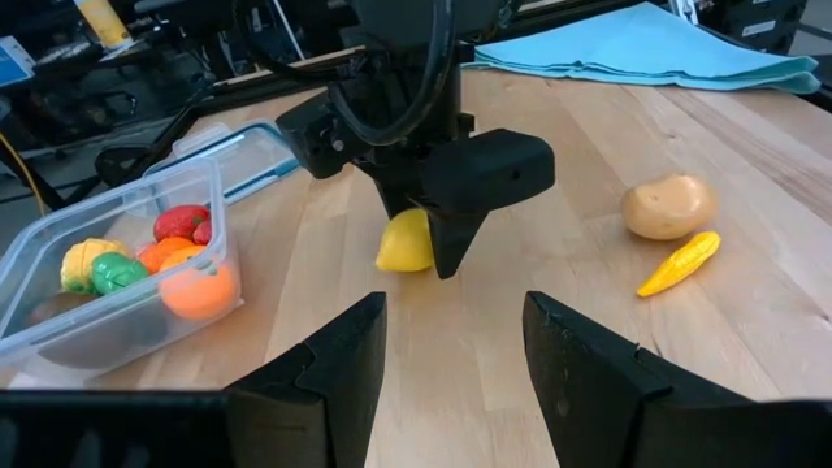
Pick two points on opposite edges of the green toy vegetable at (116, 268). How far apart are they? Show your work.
Actual span: about 3.5 cm
Opposite edges: (93, 280), (136, 260)
Span in the image = sqrt((136 - 93)^2 + (280 - 260)^2) = 47 px
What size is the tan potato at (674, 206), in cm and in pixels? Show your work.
Actual span: about 5.5 cm
Opposite edges: (626, 222), (712, 194)
Span in the image = sqrt((712 - 626)^2 + (222 - 194)^2) = 90 px
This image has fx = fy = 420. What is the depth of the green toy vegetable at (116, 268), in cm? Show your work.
Distance = focal length * actual span / span in the image = 420 * 3.5 / 47 = 31.3 cm
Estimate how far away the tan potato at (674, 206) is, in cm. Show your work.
Distance = focal length * actual span / span in the image = 420 * 5.5 / 90 = 25.7 cm
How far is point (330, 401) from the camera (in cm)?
6.0
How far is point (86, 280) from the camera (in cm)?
33.7
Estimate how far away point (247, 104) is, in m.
0.684
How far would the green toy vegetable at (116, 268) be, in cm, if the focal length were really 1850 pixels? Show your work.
Distance = focal length * actual span / span in the image = 1850 * 3.5 / 47 = 137.8 cm
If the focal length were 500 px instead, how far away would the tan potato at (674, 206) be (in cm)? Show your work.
Distance = focal length * actual span / span in the image = 500 * 5.5 / 90 = 30.6 cm
